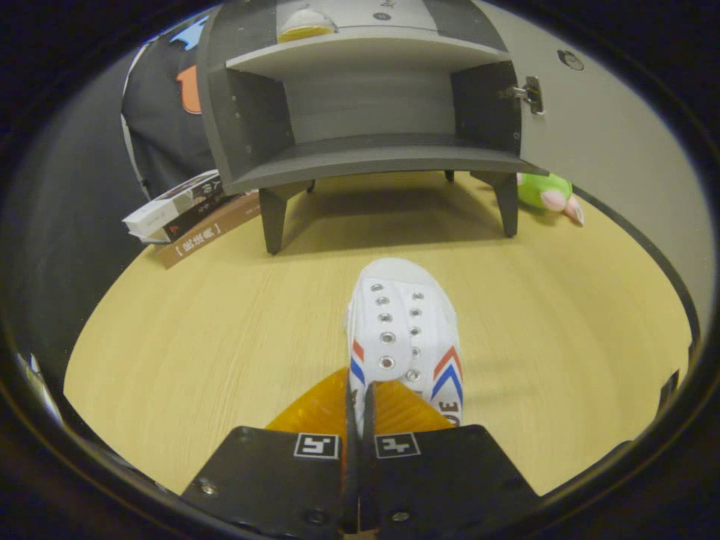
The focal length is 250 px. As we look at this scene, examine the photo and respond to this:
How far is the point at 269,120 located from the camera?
30.4cm

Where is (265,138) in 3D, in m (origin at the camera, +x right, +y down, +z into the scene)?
(-0.138, -0.226, 0.296)

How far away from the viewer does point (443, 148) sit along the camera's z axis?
271mm

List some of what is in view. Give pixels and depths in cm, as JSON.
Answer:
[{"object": "green plush toy", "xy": [545, 193], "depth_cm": 31.3}, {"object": "white shoe", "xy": [403, 337], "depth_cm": 14.7}]

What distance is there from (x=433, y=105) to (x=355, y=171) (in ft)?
1.227

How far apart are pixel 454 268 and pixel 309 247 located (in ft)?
0.657

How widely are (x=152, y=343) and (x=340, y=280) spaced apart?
0.260 metres

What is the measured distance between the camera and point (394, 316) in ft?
0.519

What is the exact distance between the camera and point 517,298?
8.80 inches

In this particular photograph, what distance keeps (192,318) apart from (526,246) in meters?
0.466

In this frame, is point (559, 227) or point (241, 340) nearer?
point (241, 340)

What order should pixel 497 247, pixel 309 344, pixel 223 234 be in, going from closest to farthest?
pixel 309 344, pixel 497 247, pixel 223 234

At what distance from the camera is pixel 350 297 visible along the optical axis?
0.253m

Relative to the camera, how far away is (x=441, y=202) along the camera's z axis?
1.449 ft

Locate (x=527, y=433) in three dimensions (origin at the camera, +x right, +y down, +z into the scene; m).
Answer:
(0.125, 0.134, 0.105)

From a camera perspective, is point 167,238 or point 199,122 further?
point 199,122

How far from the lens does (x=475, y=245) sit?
31.3cm

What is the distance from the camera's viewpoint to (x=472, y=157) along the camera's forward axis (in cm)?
22.9
